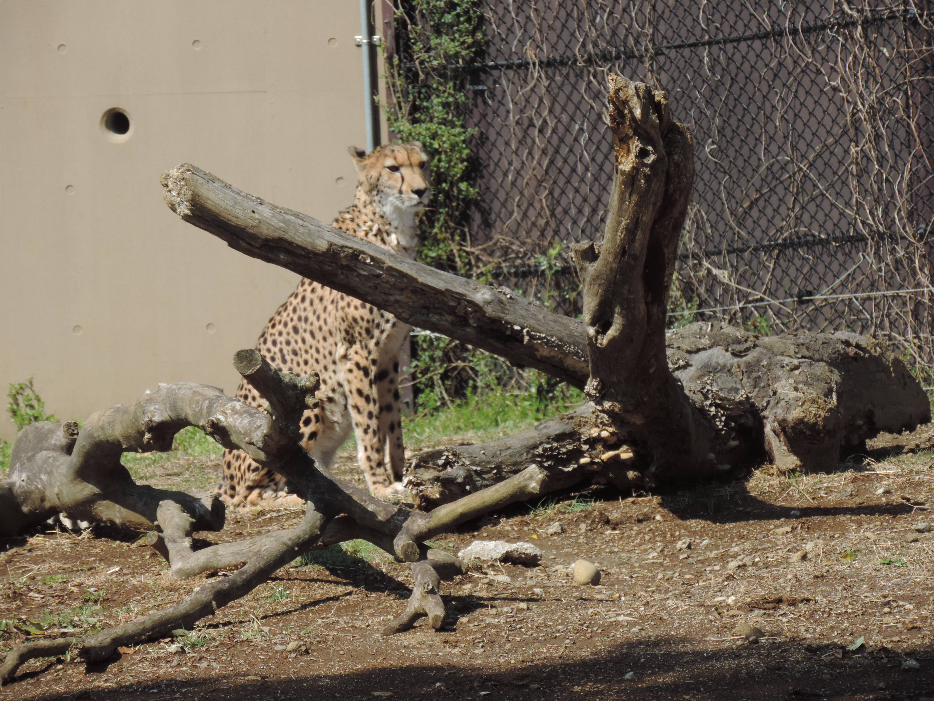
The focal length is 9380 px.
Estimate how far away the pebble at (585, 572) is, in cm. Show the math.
Edges: (573, 572), (600, 572)
True size ≈ 7.3 cm
Size in the image = 600 − 573 = 27 px
Distance = focal length × true size / size in the image = 9380 × 7.3 / 27 = 2536.1 cm
